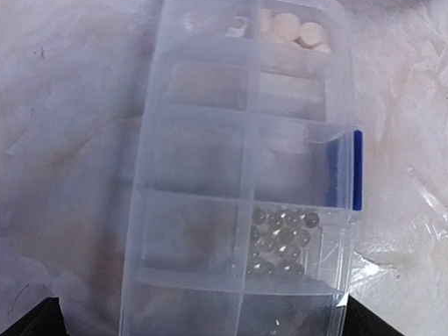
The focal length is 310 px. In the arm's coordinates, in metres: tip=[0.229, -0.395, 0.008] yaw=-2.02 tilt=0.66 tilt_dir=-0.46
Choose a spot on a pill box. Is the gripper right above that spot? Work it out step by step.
Pill box: at (245, 205)
Where the gripper would land: (194, 314)
Offset right in the image ≈ 0.018 m
Offset up in the image ≈ 0.036 m
Image right, in the arm's axes = (cos(yaw), sin(yaw)) = (cos(-2.02), sin(-2.02)) = (-0.434, -0.901)
Image up, in the arm's axes = (-sin(yaw), cos(yaw)) = (0.901, -0.434)
Move = offset right · image right + offset up · image up = 0.018 · (-0.434, -0.901) + 0.036 · (0.901, -0.434) = (0.025, -0.032) m
New position = tip + move = (0.229, -0.395) + (0.025, -0.032) = (0.254, -0.427) m
Length of the move = √(0.025² + (-0.032)²) = 0.041 m
Lined up (within 0.02 m)? 0.041 ≥ 0.02, so no
